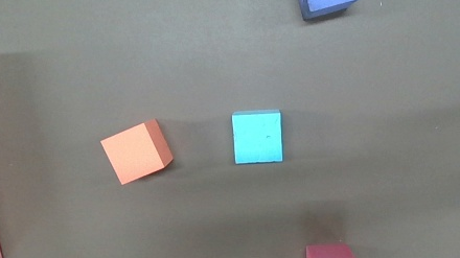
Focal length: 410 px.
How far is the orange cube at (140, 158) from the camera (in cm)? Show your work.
Actual span ≈ 5.8 cm
Opposite edges: (128, 130), (147, 174)
Span in pixels = √((147 - 128)² + (174 - 130)²) = 48 px
Distance = focal length · actual span / span in pixels = 410 · 5.8 / 48 = 49.5 cm
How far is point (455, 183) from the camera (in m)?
0.563
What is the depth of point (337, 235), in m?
0.583
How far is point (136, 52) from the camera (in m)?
0.528
